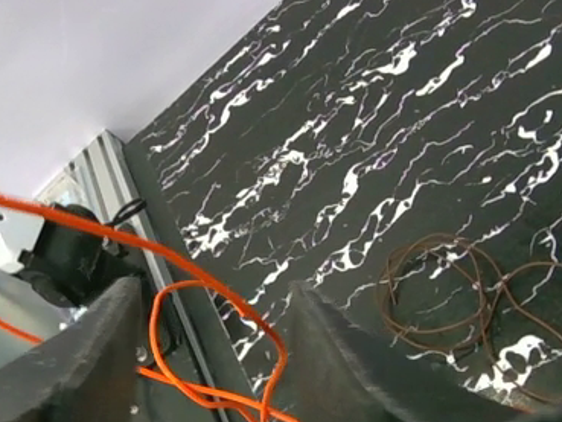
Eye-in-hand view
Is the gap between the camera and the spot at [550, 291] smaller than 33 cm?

No.

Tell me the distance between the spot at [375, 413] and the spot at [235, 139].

~62.7 cm

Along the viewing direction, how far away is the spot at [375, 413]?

That's 6.9 cm.

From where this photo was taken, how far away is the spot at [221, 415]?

That's 51.5 cm.

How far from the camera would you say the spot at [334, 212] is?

Looks like 55.5 cm.

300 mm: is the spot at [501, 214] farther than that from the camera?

Yes.

